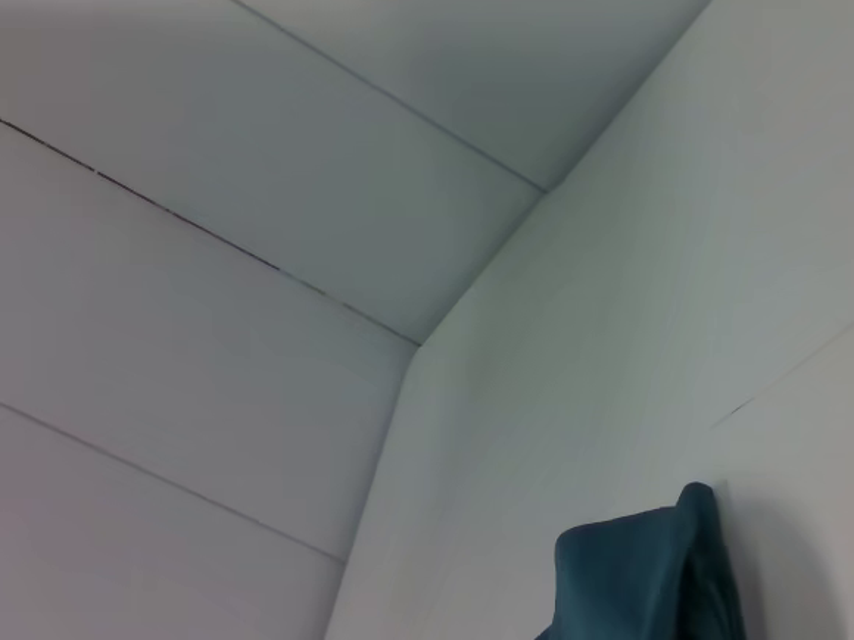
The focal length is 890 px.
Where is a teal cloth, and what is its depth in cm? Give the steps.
Location: (650, 574)
Opposite edges: (555, 561), (728, 561)
Size in pixels = 728 − 555 = 173 px
Real size ≈ 9.2 cm
Depth = focal length × real size / size in pixels = 890 × 9.2 / 173 = 47.3 cm
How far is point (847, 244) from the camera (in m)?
0.500
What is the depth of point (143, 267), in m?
1.221
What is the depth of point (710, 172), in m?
0.724
